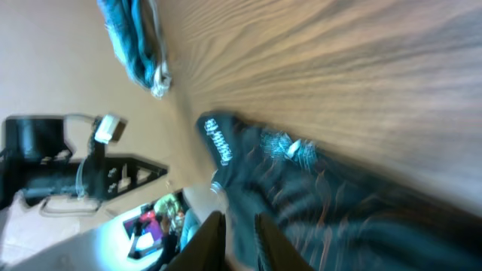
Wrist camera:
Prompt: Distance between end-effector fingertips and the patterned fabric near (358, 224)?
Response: 0.084 metres.

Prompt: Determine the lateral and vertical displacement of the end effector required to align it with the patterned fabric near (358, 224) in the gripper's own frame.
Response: 0.069 metres to the right; 0.034 metres down.

